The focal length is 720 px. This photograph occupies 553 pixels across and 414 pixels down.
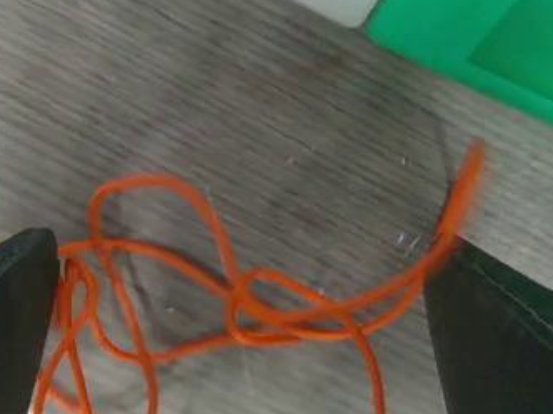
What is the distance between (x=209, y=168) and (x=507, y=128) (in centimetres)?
6.3

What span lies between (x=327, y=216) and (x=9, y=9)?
0.266ft

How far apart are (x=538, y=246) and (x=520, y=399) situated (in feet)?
0.213

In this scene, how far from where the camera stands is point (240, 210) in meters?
0.158

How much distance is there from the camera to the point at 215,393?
169 millimetres

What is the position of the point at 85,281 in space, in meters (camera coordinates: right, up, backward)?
(-0.043, -0.017, -0.162)

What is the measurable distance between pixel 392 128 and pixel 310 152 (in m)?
0.018

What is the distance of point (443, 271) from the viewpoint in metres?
0.137

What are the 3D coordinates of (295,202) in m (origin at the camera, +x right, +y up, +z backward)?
(0.004, 0.001, -0.157)

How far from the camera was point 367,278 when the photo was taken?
161 mm

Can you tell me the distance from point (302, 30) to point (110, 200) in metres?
0.055

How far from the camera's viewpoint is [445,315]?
13.5 centimetres

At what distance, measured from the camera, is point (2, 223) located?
160 mm

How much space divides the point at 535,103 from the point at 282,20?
0.180 ft

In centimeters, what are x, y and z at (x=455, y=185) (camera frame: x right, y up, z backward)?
(3.8, 0.5, -15.5)

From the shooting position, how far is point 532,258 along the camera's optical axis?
0.521ft

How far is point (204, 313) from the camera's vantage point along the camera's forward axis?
16.4 cm

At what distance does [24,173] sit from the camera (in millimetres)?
157
